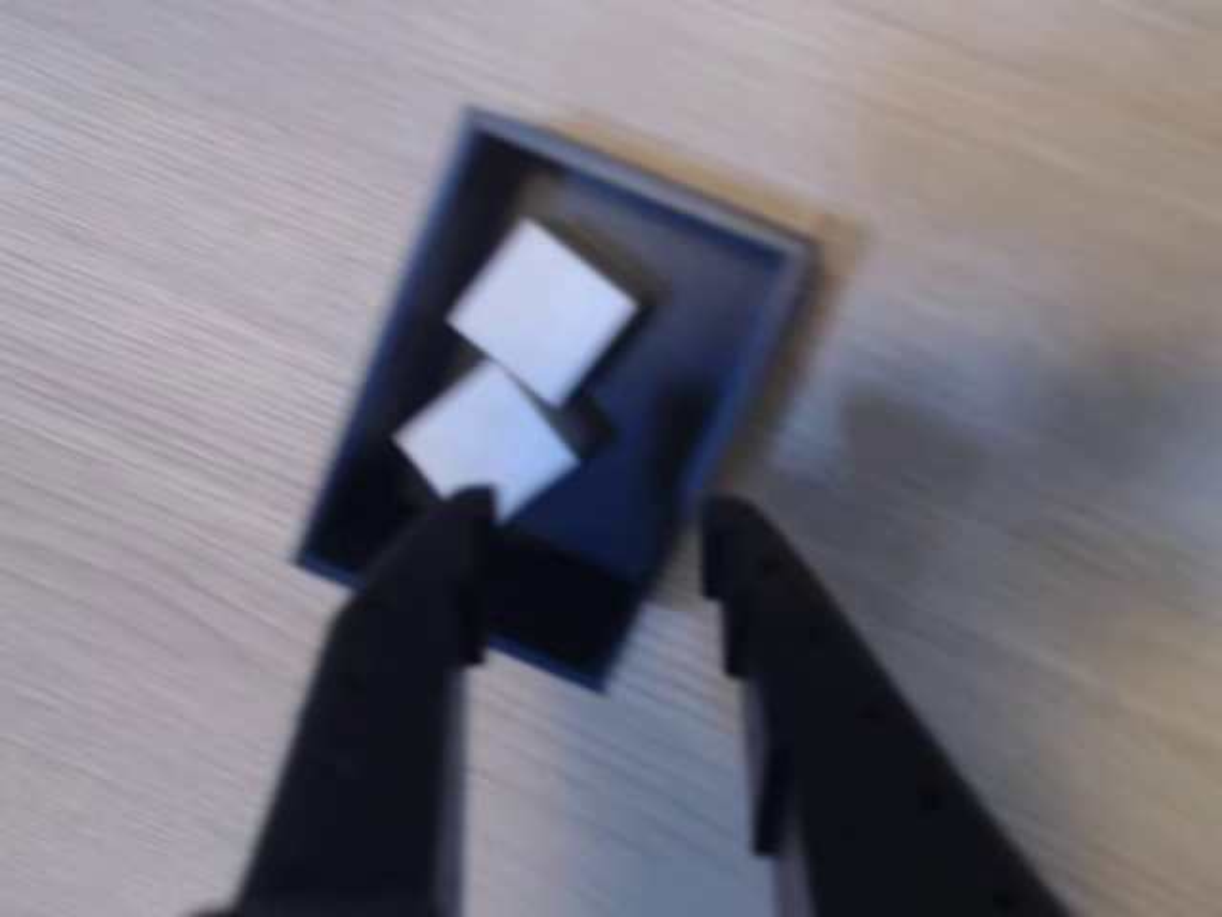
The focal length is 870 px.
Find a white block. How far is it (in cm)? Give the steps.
Location: (537, 310)
Endpoints: (485, 268), (598, 357)
Span in the image = √((598 − 485)² + (357 − 268)²) = 144 px
True span ≈ 2.5 cm
Depth = focal length × true span ÷ span in the image = 870 × 2.5 ÷ 144 = 15.1 cm
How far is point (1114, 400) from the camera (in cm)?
14.7
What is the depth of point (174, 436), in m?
0.166
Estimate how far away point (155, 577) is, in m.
0.171
